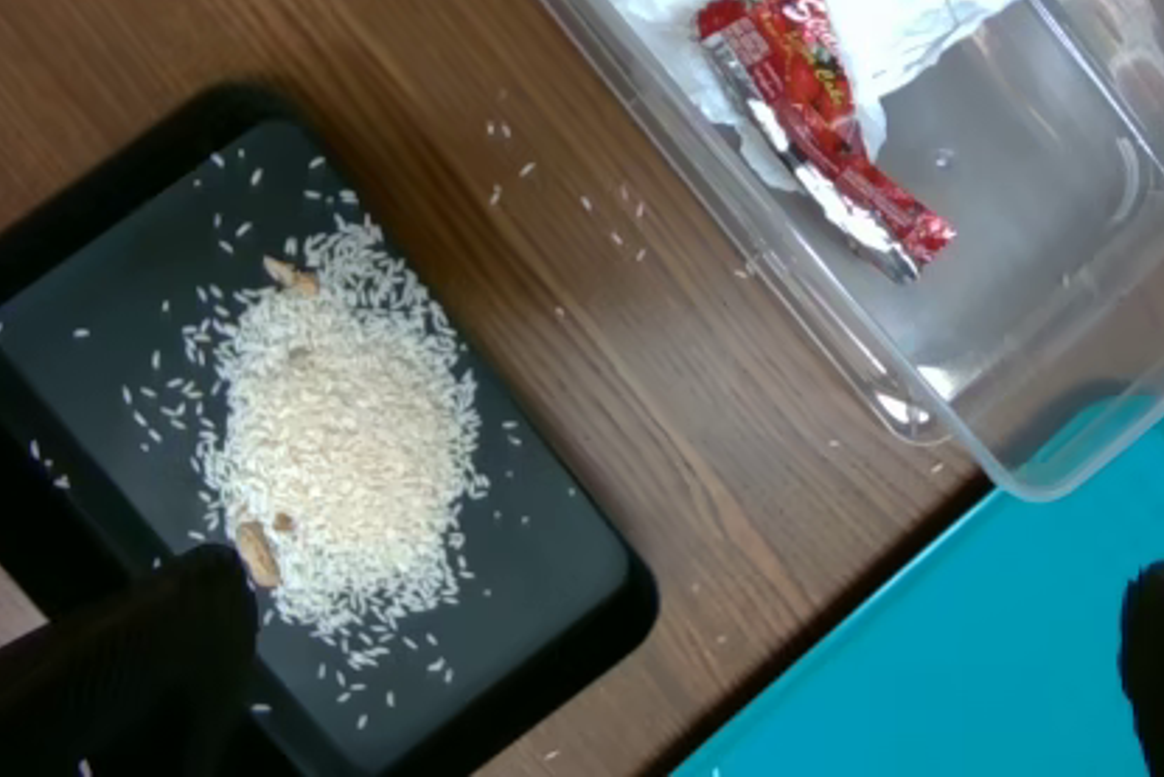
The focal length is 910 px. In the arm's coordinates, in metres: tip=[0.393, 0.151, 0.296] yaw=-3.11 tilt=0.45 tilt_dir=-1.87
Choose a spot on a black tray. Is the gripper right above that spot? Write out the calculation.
Black tray: at (1, 360)
Going straight down, the gripper lands at: (582, 332)
Offset right in the image: about -0.231 m
Offset up in the image: about -0.011 m
Image right, in the arm's axes = (cos(yaw), sin(yaw)) = (cos(-3.11), sin(-3.11)) = (-1.000, -0.032)
Image up, in the arm's axes = (-sin(yaw), cos(yaw)) = (0.032, -1.000)
Move = offset right * image right + offset up * image up = -0.231 * (-1.000, -0.032) + (-0.011) * (0.032, -1.000) = (0.231, 0.018) m
New position = tip + move = (0.393, 0.151) + (0.231, 0.018) = (0.624, 0.169) m
Distance to move = sqrt(0.231^2 + 0.018^2) = 0.232 m
Lined up (within 0.02 m)? 0.232 >= 0.02, so no
